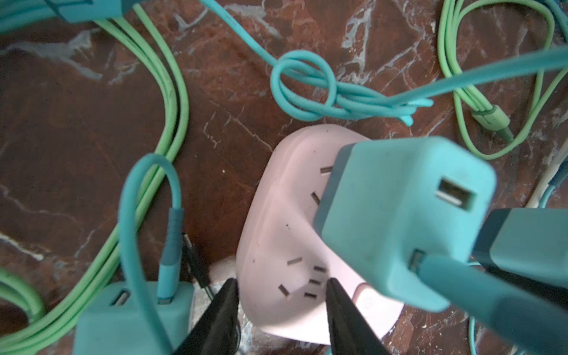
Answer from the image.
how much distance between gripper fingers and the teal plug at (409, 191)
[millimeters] 73 mm
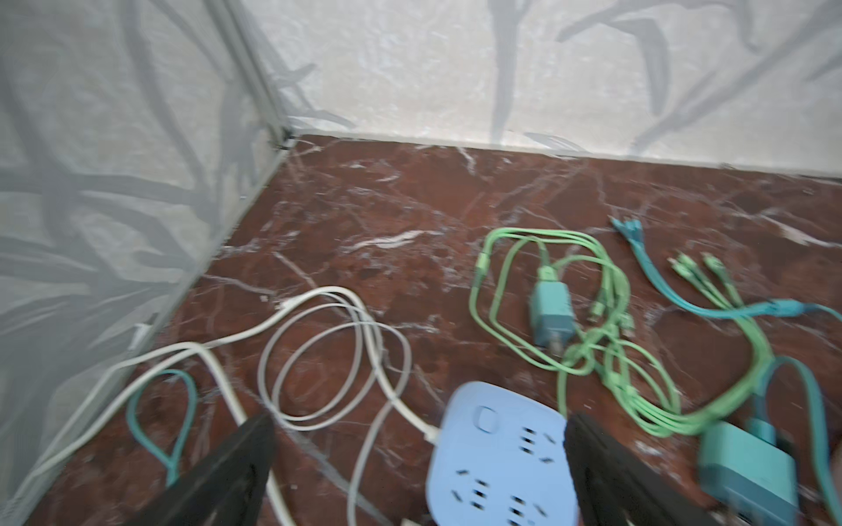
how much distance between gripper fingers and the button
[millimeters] 159 mm
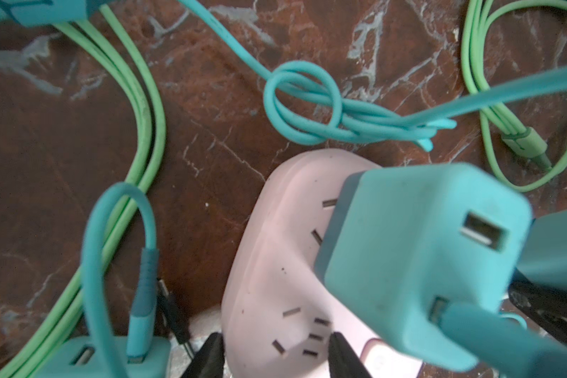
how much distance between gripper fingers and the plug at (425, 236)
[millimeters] 72 mm
